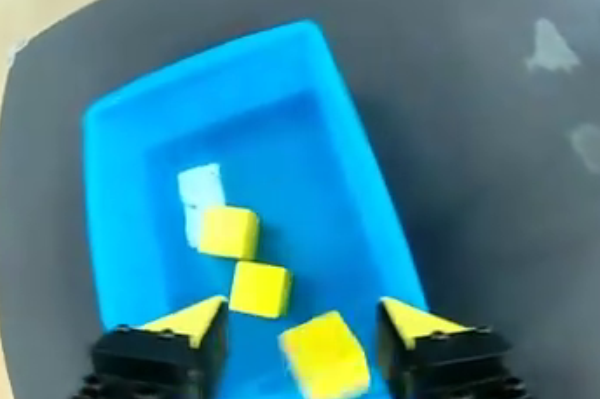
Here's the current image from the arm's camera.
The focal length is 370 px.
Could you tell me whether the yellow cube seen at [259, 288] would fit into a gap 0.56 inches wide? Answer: no
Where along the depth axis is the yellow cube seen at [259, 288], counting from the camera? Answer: about 8.1 inches
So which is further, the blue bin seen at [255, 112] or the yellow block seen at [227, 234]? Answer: the blue bin
